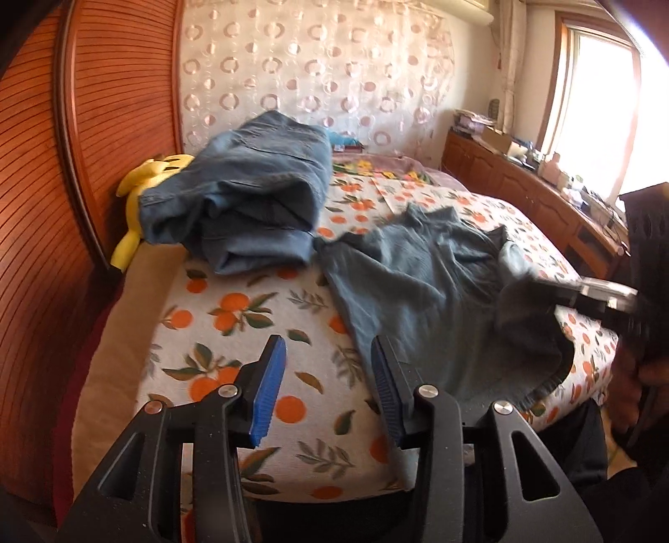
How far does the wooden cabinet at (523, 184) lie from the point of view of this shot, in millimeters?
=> 1280 millimeters
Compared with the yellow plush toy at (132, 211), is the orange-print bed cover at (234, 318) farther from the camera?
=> no
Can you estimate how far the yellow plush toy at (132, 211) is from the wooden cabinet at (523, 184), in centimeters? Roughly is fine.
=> 203 centimeters
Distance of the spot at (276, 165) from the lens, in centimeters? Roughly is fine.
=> 22 centimeters
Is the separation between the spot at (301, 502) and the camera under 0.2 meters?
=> yes
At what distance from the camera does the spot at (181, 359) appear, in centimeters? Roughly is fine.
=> 17 centimeters
